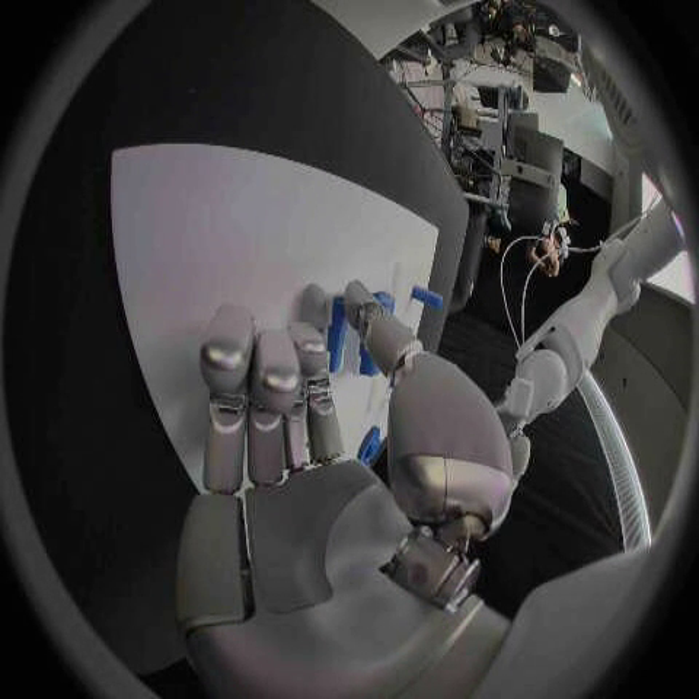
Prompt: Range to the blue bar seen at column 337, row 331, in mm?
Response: About 143 millimetres.

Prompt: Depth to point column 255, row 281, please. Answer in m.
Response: I'd say 0.091 metres.

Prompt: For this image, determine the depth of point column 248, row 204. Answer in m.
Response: Its depth is about 0.074 metres.

